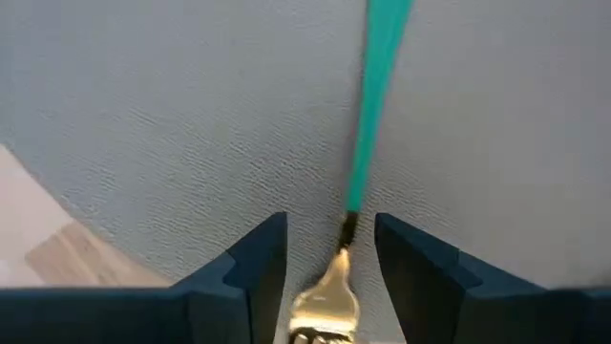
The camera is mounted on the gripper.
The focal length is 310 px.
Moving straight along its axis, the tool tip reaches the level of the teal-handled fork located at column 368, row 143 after 2.0 centimetres.
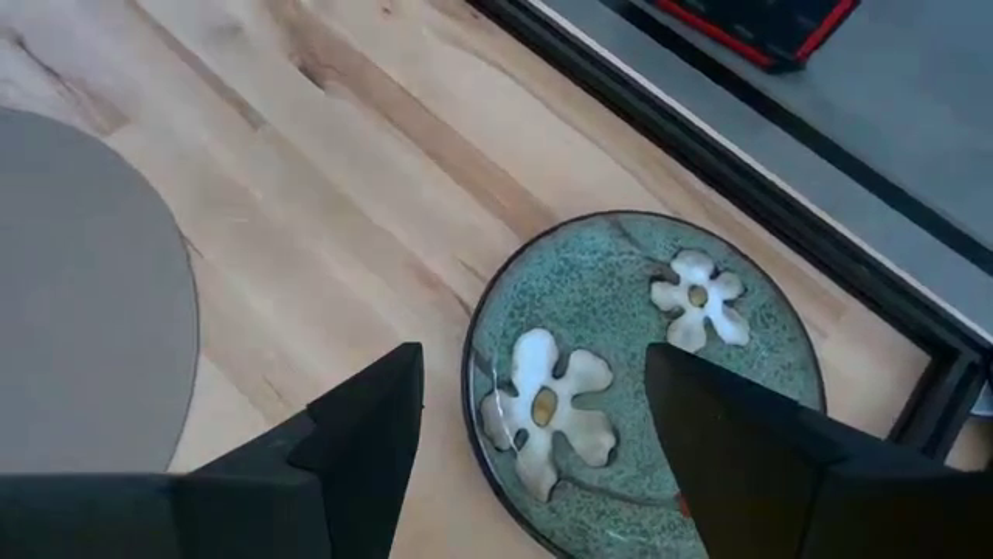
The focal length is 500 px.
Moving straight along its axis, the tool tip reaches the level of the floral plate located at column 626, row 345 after 17.9 centimetres.
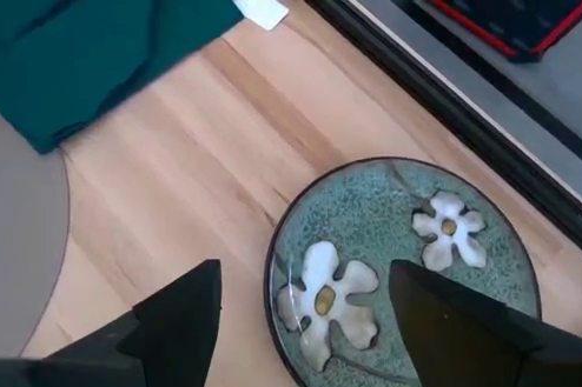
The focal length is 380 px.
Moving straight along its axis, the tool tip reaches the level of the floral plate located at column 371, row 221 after 19.5 centimetres.
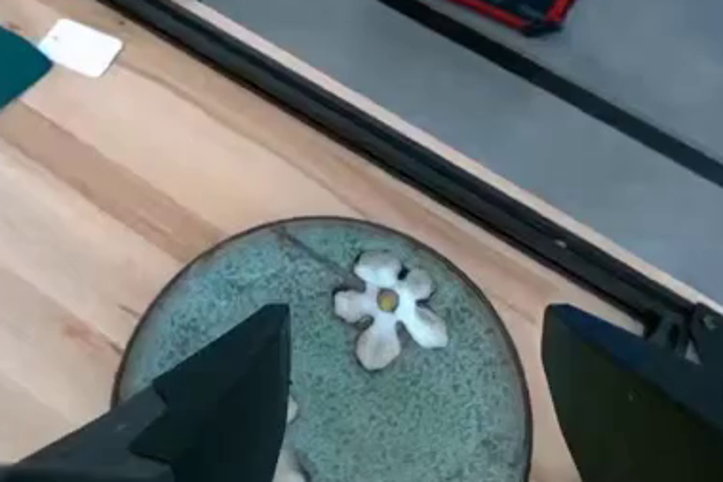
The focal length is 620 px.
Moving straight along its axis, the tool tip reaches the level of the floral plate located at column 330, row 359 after 19.5 centimetres.
